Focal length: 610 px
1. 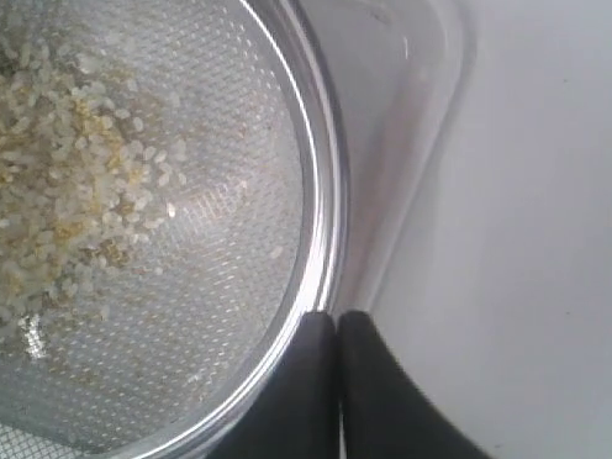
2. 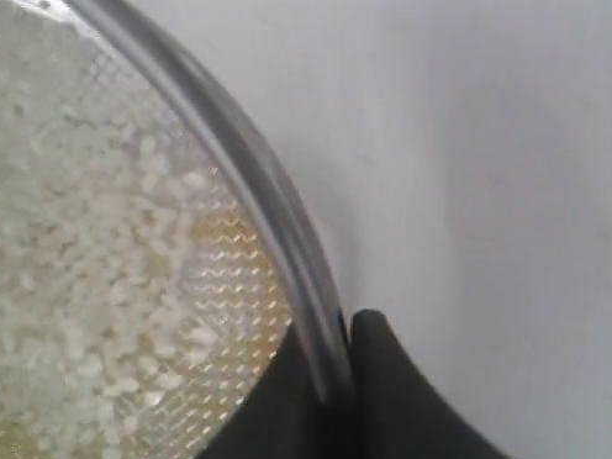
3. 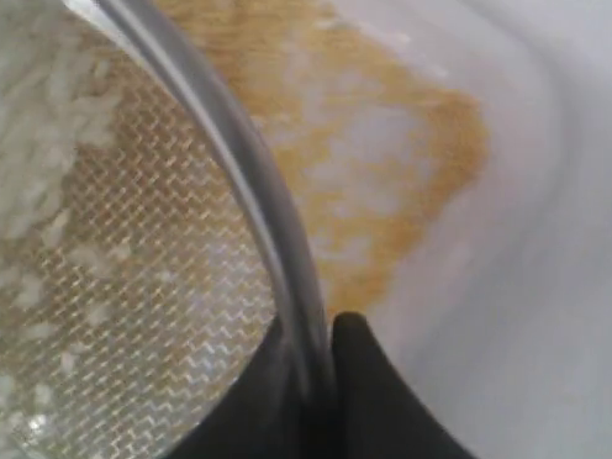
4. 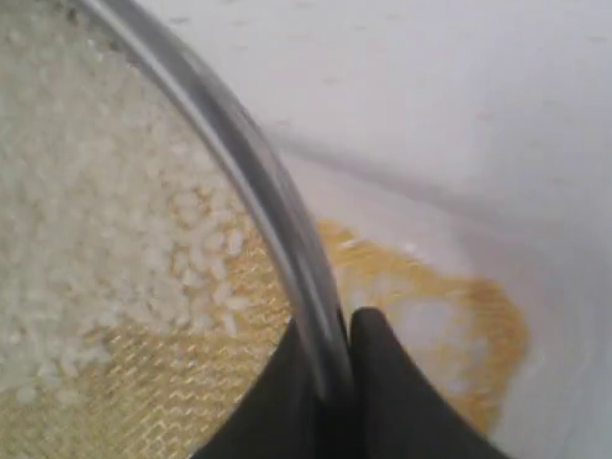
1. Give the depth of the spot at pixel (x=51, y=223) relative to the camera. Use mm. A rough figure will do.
144 millimeters
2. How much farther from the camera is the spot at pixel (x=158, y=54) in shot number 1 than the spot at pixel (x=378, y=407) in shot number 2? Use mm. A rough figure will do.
122 millimeters
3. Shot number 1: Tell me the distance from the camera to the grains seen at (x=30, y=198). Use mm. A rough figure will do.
212 millimeters
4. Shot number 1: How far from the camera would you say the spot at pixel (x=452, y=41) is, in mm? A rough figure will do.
211 millimeters
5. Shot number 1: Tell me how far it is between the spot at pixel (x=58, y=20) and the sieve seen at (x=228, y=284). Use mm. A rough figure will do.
108 millimeters
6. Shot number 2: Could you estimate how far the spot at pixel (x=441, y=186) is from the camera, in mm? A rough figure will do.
181 millimeters
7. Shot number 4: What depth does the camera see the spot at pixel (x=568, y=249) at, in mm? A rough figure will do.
171 millimeters
